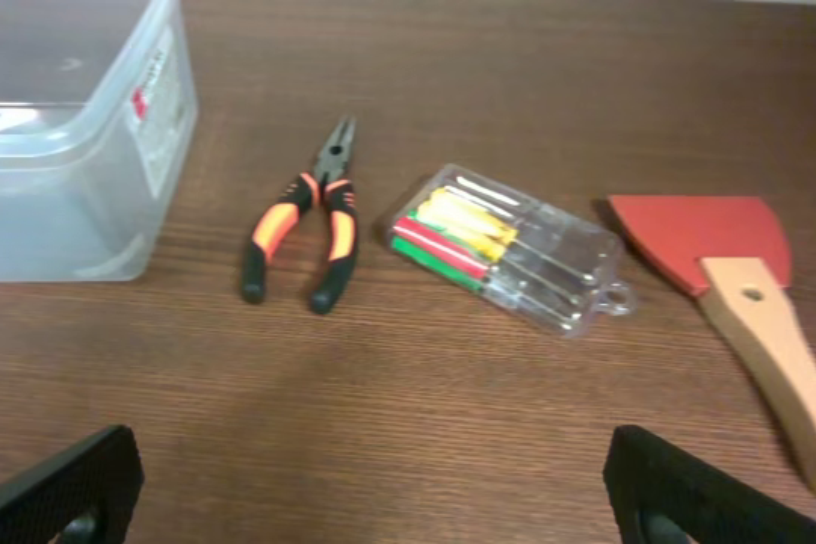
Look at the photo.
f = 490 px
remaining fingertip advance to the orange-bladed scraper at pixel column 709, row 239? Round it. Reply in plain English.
19 cm from the fingertips.
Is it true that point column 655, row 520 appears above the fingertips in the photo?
No.
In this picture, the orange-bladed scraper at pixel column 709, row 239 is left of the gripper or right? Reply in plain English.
I'd say right.
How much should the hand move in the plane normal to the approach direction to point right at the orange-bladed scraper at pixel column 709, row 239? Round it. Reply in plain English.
It's 20 cm to the right and 3 cm down in the gripper's frame.
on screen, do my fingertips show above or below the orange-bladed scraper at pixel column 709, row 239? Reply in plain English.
The fingertips appear below the orange-bladed scraper at pixel column 709, row 239 in the image.
